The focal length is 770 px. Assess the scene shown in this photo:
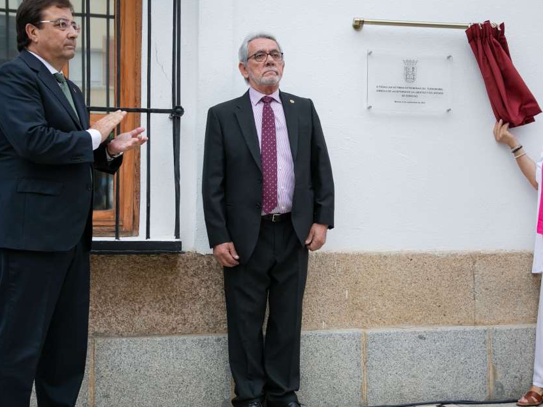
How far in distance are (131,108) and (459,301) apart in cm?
226

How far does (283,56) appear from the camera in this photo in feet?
14.6

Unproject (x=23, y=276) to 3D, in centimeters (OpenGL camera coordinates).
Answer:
(-104, -31, -326)

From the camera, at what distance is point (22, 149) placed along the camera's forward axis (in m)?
3.17

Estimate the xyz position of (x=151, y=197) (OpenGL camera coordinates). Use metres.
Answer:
(-0.69, 0.03, -4.45)

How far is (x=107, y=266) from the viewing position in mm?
4222

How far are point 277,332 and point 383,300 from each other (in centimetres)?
76

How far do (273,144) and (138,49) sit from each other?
104 cm

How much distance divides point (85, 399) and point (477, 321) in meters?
2.34

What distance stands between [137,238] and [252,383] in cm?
103

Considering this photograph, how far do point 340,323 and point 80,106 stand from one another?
1.94m

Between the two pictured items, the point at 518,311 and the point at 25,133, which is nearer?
the point at 25,133

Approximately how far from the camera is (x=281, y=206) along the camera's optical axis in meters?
4.11

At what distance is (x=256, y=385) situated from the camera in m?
4.08

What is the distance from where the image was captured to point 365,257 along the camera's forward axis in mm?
4523

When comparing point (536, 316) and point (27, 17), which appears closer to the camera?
point (27, 17)

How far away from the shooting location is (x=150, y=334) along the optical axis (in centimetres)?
427

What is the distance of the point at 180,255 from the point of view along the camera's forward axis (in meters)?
4.32

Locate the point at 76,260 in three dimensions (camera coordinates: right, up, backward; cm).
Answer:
(-89, -26, -352)

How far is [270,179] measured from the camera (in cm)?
410
